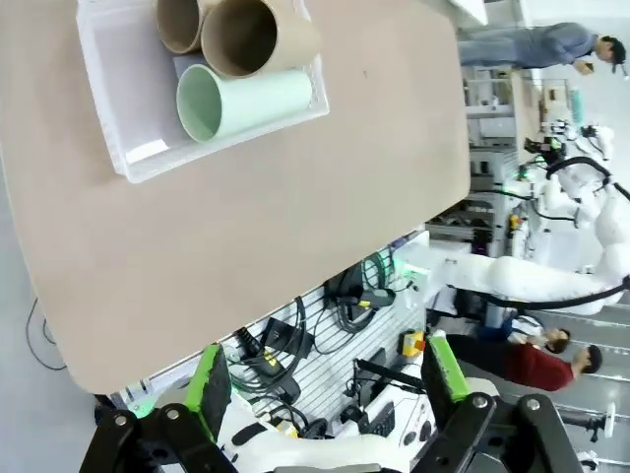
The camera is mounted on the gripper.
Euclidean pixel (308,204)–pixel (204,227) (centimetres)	22.0
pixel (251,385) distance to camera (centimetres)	71.1
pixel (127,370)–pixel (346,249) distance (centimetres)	49.0
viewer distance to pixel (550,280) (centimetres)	105.3
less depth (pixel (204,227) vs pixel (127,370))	pixel (127,370)
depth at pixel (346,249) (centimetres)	74.1
